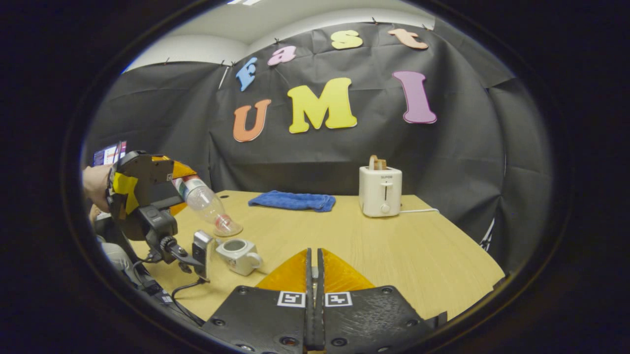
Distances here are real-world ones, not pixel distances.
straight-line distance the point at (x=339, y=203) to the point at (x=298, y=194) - 177 mm.
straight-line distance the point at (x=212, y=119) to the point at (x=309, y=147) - 992 mm.
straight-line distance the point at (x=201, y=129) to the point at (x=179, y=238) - 1150 mm.
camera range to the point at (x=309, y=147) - 734 mm.
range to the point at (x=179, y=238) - 320 mm.
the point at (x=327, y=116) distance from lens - 658 mm.
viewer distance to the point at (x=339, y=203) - 620 mm.
